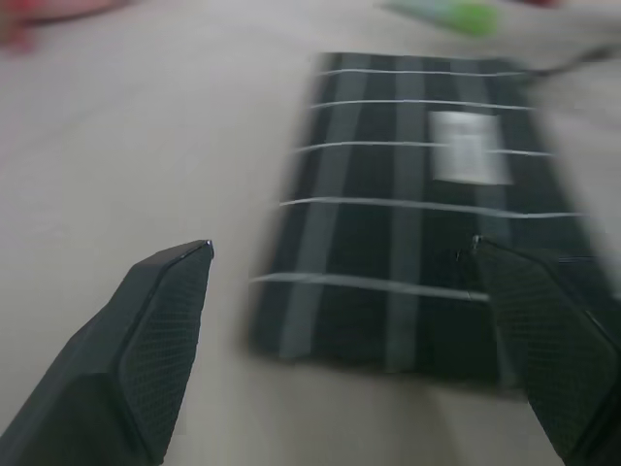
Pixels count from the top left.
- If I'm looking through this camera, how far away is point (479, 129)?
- 20.0 cm, roughly.
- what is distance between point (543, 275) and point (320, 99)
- Estimated: 19.0 cm.
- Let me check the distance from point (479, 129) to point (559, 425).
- Roughly 16.5 cm in a straight line.
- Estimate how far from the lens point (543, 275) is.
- 7.1 cm from the camera.
